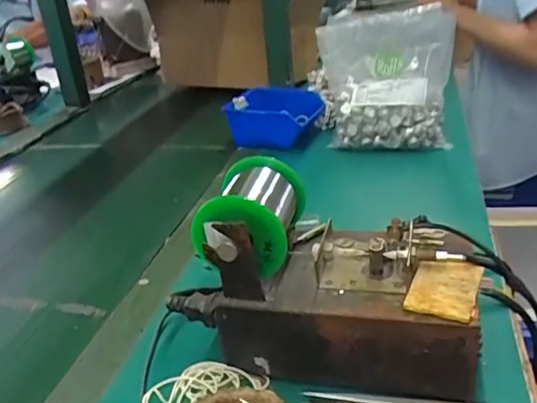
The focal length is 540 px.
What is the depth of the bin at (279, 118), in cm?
85.9
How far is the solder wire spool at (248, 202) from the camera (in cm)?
40.8
